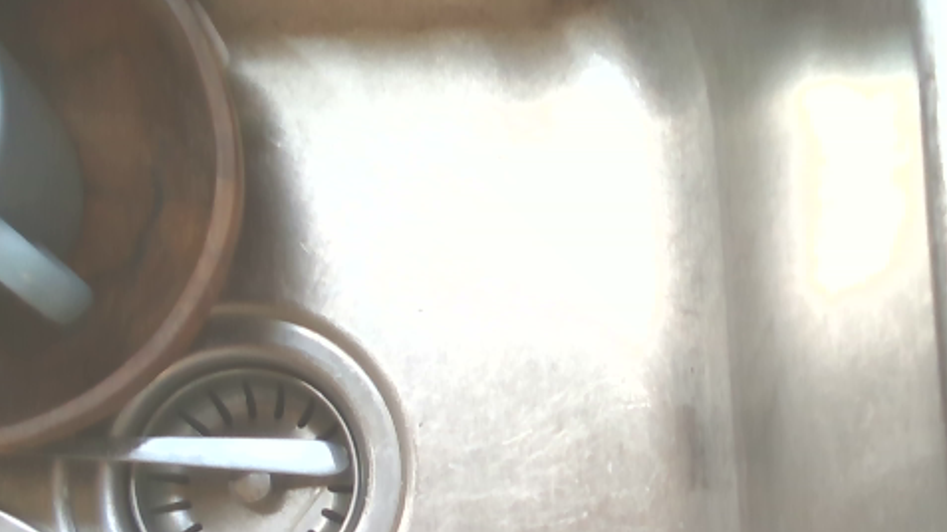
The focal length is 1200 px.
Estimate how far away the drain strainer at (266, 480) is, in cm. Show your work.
Physical size ~ 8.0 cm
Opposite edges: (131, 488), (357, 475)
Size in the image = sqrt((357 - 131)**2 + (488 - 475)**2) = 226 px
Depth = focal length * physical size / size in the image = 1200 * 8.0 / 226 = 42.5 cm
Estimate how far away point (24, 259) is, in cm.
34.7
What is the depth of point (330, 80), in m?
0.430
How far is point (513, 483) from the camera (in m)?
0.425
